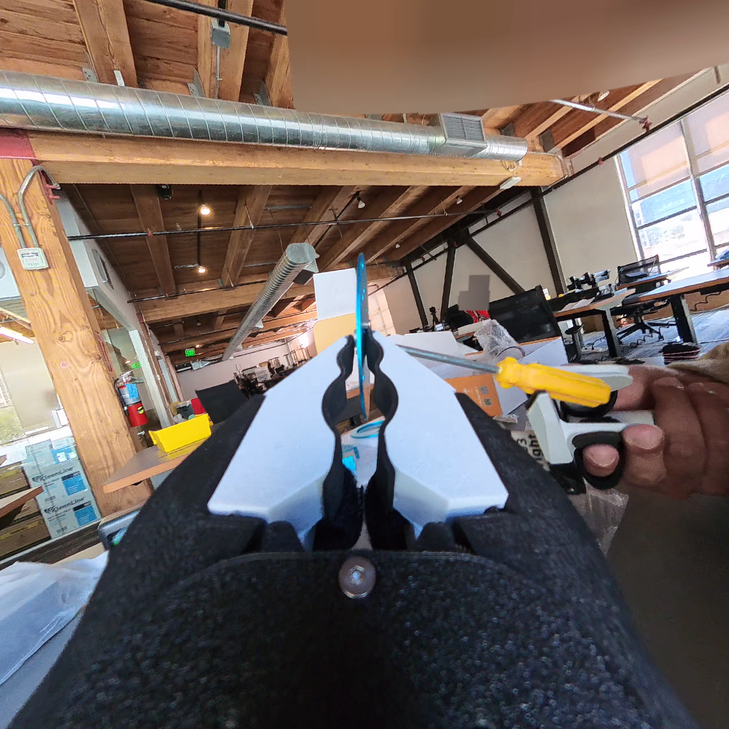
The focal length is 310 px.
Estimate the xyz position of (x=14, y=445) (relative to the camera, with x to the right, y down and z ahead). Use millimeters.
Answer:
(-3401, 792, 2973)

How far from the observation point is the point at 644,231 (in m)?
4.91

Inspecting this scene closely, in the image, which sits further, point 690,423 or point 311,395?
point 690,423

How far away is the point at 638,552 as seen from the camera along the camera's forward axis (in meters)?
0.23

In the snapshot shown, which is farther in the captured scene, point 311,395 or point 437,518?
point 311,395

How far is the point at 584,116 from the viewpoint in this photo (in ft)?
14.65

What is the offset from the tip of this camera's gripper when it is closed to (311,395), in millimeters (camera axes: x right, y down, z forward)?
(-16, 24, -58)

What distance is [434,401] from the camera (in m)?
0.09

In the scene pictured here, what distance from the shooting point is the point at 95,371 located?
2.09 m

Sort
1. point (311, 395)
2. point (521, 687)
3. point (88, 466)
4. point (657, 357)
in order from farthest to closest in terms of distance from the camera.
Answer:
point (657, 357) → point (88, 466) → point (311, 395) → point (521, 687)

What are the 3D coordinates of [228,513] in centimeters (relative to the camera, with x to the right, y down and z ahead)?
(-2.8, 3.1, 6.3)

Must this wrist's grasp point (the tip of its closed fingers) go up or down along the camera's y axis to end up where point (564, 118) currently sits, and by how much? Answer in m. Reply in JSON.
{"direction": "up", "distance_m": 3.742}

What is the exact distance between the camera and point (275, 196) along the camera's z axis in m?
4.51

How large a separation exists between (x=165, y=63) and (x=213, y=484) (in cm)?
355.2

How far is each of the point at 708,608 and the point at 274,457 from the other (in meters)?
0.28

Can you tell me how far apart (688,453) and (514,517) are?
218 mm

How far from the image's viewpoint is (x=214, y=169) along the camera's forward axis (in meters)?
2.61

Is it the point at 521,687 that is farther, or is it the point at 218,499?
the point at 218,499

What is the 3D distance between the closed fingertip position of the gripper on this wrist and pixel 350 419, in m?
1.50

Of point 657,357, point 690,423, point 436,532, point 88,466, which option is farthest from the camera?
point 657,357

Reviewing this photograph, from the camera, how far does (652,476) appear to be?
0.636 ft

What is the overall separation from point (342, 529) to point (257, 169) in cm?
328.9

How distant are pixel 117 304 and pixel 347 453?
16.753 ft

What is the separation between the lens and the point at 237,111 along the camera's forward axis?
2.27 meters

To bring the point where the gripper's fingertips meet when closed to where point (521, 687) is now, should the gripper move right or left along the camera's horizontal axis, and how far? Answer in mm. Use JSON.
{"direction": "right", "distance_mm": 20}

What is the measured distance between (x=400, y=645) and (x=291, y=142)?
10.625ft

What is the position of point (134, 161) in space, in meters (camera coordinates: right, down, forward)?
(-1.735, -1.527, 2.305)
